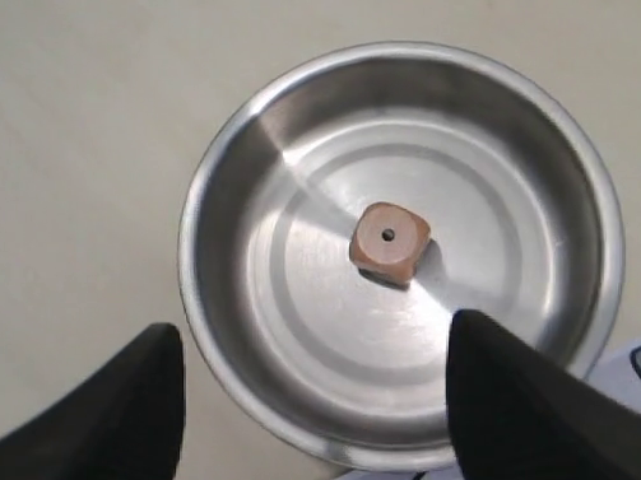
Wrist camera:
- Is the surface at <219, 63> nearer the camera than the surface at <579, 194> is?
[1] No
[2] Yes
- [1] No
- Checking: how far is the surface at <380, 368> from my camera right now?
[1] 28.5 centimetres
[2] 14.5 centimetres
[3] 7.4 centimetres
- [1] 28.5 centimetres
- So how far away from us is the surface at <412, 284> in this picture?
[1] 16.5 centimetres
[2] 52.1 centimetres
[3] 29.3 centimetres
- [3] 29.3 centimetres
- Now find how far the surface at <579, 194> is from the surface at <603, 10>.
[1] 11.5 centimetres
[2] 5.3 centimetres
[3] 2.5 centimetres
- [1] 11.5 centimetres
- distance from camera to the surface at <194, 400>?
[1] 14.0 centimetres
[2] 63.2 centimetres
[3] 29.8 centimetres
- [3] 29.8 centimetres
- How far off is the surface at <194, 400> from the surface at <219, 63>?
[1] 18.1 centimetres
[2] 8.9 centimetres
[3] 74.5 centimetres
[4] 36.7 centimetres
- [1] 18.1 centimetres
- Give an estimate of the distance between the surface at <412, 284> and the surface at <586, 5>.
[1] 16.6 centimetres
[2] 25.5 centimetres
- [1] 16.6 centimetres
